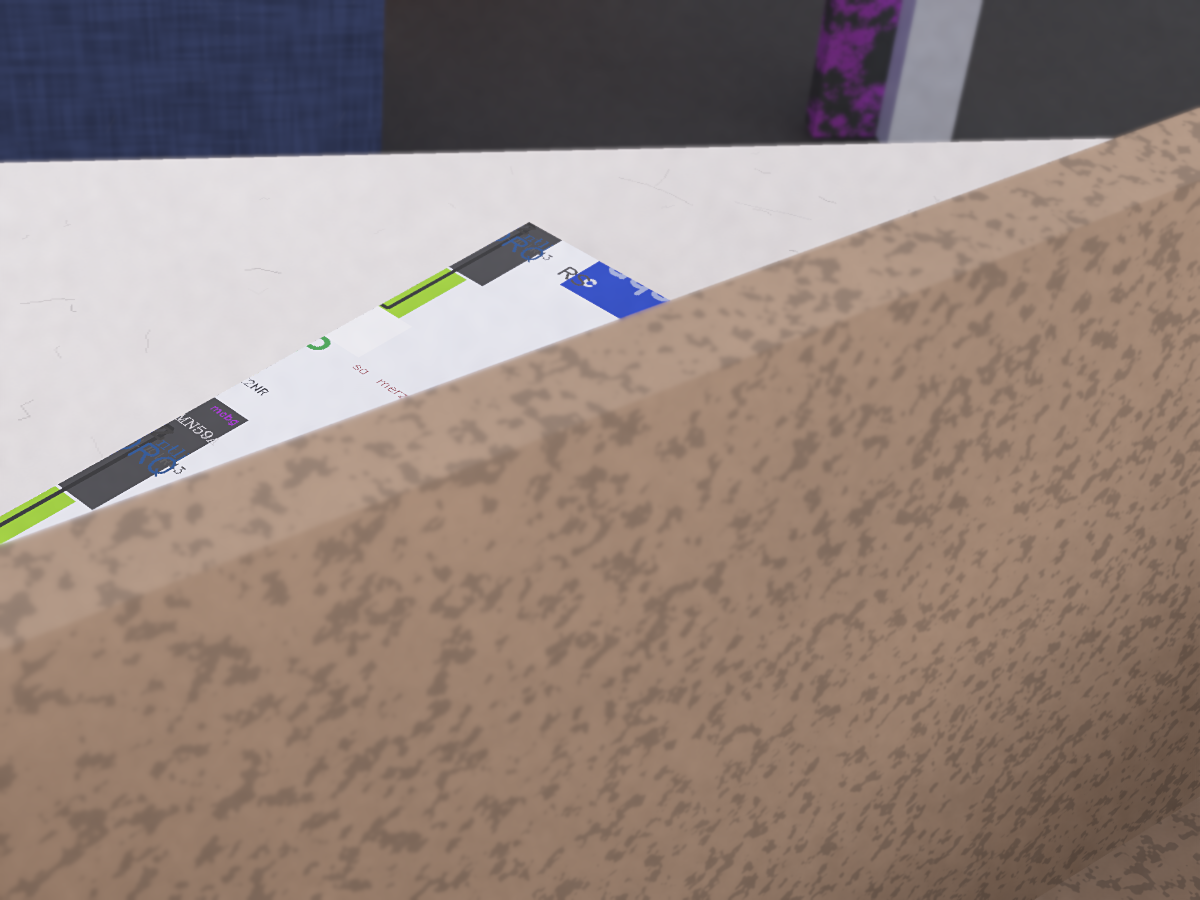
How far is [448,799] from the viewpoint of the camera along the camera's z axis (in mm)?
244

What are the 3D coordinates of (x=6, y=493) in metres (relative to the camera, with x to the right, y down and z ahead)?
(-0.132, 0.010, 0.453)

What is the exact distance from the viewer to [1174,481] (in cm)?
31.8

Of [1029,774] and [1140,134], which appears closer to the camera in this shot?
[1140,134]

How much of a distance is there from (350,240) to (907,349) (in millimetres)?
313

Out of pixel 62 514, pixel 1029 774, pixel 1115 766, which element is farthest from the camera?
pixel 62 514

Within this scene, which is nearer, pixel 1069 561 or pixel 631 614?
pixel 631 614

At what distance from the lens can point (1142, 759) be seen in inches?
14.90

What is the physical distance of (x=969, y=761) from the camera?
33.1 centimetres

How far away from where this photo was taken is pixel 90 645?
0.192 metres

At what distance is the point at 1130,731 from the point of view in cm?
36.7

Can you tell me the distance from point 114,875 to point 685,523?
7.6 cm

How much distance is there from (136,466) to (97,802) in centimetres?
24.8

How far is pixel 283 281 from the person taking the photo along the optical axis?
0.524 m

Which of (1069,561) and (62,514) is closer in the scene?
(1069,561)

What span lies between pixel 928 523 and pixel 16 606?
132 millimetres

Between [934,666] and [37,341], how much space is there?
275 mm

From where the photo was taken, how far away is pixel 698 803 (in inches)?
11.15

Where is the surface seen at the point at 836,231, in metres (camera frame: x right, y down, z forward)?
(0.066, -0.061, 0.565)

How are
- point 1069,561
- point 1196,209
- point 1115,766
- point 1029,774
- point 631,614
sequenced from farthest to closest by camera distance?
point 1115,766 > point 1029,774 > point 1069,561 > point 1196,209 > point 631,614

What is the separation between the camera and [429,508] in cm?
21.1

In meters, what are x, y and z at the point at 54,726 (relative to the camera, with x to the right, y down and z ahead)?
(-0.052, 0.027, 0.196)
